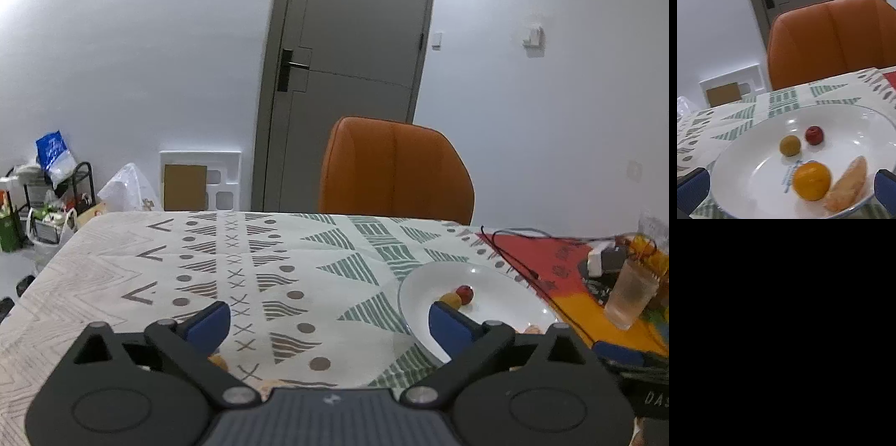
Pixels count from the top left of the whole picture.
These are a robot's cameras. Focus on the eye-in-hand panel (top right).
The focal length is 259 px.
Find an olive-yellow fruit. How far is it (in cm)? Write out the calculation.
Position in the image: (789, 146)
Opposite edges: (779, 146), (801, 146)
Size in pixels = 801 − 779 = 22 px
Physical size ≈ 2.8 cm
Depth = focal length × physical size ÷ size in pixels = 259 × 2.8 ÷ 22 = 33.0 cm
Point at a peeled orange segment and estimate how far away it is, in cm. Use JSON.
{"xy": [847, 184], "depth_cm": 21.6}
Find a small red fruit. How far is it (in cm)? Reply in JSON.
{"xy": [814, 134], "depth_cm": 32.6}
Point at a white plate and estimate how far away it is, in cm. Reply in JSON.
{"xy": [869, 123], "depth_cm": 30.0}
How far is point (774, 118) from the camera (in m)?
0.362
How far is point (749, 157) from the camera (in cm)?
32.4
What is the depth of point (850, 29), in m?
0.782
